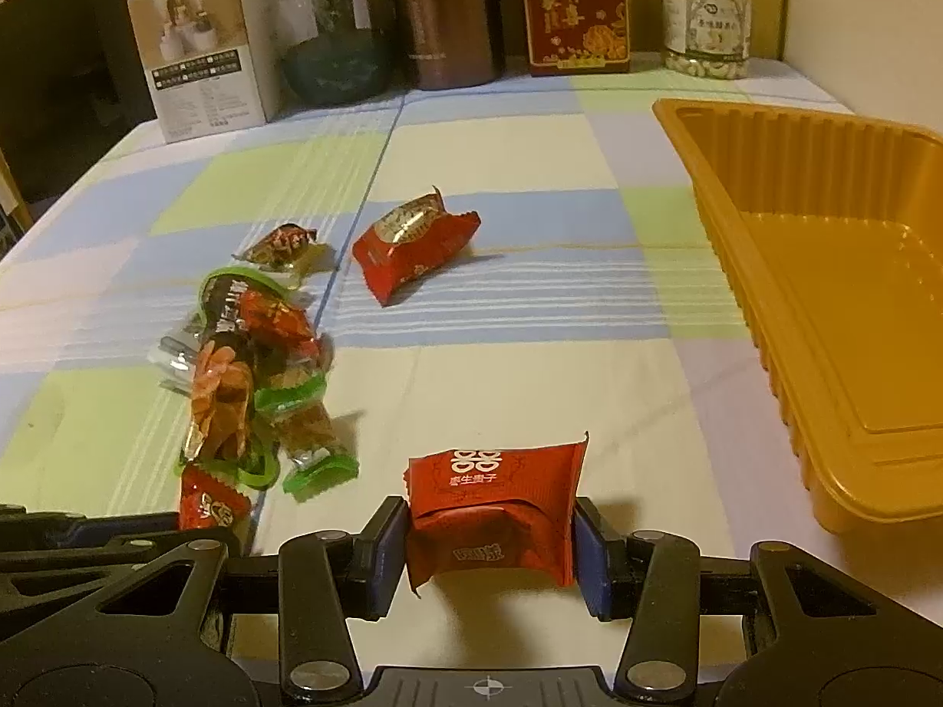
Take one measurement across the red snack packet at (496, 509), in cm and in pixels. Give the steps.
Actual size: about 2.9 cm
Edge pixels: (495, 450), (498, 567)
Size in pixels = sqrt((498 - 495)^2 + (567 - 450)^2) = 117 px
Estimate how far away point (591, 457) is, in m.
0.210
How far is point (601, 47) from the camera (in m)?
0.514
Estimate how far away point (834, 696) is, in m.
0.048
